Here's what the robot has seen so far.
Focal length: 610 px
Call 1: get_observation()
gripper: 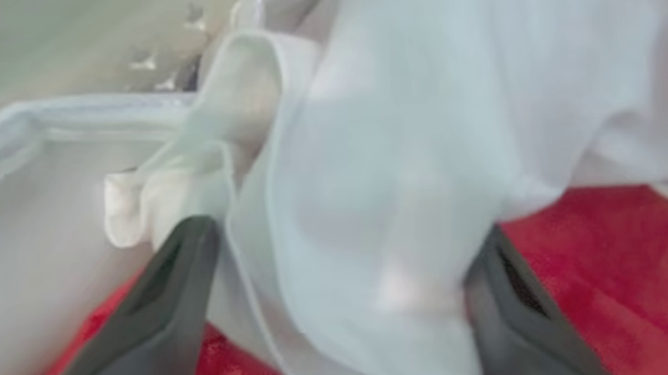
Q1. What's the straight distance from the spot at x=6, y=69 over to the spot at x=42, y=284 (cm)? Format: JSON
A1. {"estimate_cm": 4}

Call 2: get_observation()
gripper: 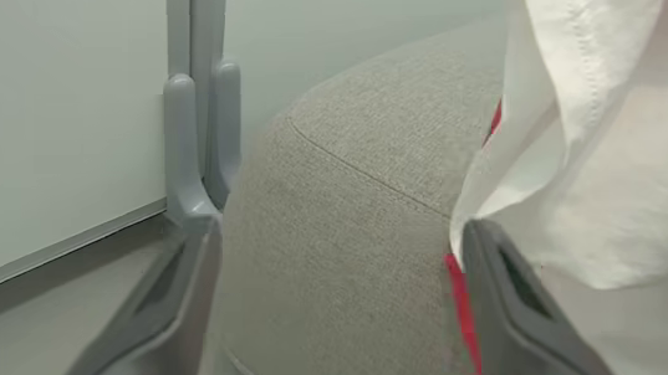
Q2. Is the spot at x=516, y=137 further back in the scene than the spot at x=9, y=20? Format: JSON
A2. {"estimate": false}

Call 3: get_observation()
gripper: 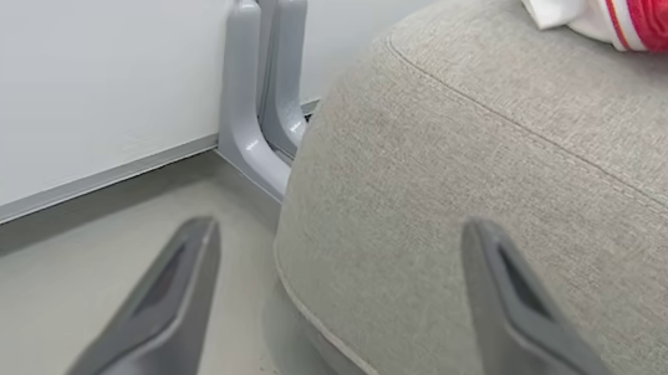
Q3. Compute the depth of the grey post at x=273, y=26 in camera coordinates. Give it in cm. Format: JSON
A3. {"estimate_cm": 71}

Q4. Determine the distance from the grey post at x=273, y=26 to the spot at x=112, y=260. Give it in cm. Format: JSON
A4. {"estimate_cm": 32}

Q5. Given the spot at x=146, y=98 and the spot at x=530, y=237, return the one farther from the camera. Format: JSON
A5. {"estimate": "spot at x=146, y=98"}

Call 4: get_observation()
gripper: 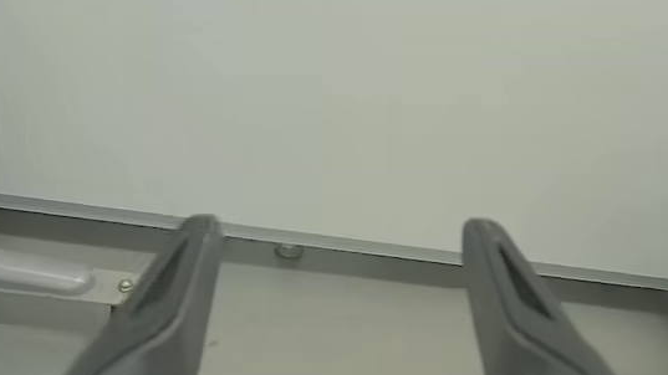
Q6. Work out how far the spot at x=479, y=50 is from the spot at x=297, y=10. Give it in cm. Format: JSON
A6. {"estimate_cm": 20}

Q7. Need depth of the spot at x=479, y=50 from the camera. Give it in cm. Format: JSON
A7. {"estimate_cm": 67}

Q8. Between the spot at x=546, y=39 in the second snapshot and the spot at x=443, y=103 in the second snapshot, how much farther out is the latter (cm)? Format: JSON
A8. {"estimate_cm": 25}

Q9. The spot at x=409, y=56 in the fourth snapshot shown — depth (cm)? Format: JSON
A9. {"estimate_cm": 67}

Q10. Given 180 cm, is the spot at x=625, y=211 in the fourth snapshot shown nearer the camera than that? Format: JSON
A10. {"estimate": true}

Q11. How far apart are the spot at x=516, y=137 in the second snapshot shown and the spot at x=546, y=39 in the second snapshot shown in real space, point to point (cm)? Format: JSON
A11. {"estimate_cm": 4}

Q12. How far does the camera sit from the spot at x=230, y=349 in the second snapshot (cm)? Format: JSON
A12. {"estimate_cm": 52}

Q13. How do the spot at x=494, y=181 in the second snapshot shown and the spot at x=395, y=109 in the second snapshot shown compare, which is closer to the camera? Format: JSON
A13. {"estimate": "spot at x=494, y=181 in the second snapshot shown"}

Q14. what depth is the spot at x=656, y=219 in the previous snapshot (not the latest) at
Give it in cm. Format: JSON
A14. {"estimate_cm": 31}

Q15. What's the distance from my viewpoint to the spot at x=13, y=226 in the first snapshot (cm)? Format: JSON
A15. {"estimate_cm": 12}

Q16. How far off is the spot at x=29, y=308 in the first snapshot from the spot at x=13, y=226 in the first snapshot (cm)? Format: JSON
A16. {"estimate_cm": 2}

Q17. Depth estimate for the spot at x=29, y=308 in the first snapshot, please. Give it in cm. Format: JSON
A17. {"estimate_cm": 12}

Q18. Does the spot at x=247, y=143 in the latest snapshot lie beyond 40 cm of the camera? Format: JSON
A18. {"estimate": true}

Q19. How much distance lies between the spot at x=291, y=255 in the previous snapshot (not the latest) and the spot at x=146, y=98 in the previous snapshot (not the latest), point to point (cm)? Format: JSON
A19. {"estimate_cm": 26}

